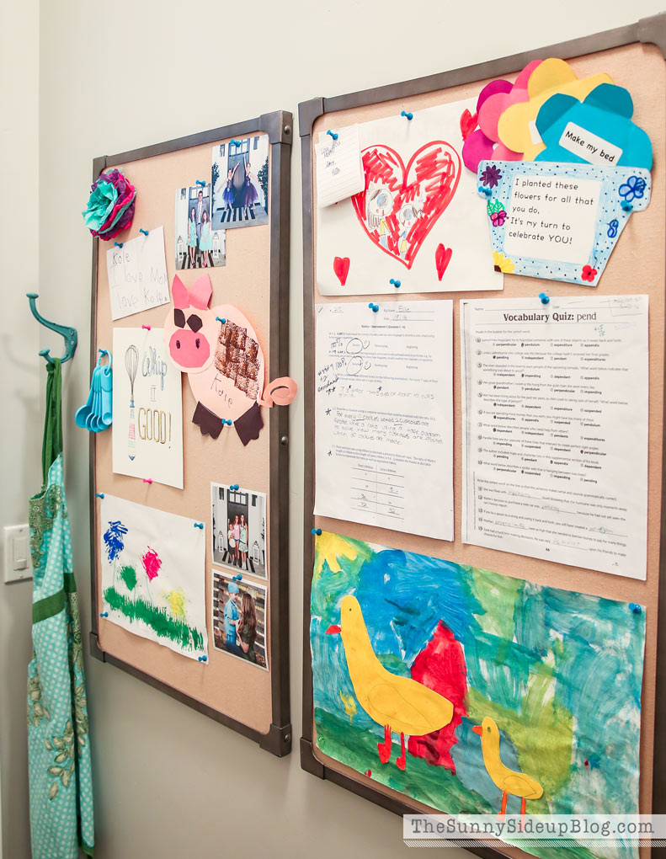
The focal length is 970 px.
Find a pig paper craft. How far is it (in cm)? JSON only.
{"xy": [221, 361], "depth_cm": 140.1}
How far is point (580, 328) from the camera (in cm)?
103.6
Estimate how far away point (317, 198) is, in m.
1.255
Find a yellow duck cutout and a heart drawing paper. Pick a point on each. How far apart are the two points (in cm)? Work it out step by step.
Yellow duck cutout: pixel (387, 687), depth ~ 121.6 cm
Heart drawing paper: pixel (407, 214), depth ~ 116.2 cm
Offset in the image plane ~ 58.1 cm
Depth offset = 121.6 - 116.2 = 5.4 cm
Distance = sqrt(offset in the image plane**2 + depth offset**2) = sqrt(58.1**2 + 5.4**2) = 58.4 cm
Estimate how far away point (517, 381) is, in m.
1.086
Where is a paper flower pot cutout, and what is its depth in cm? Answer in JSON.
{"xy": [558, 216], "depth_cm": 103.7}
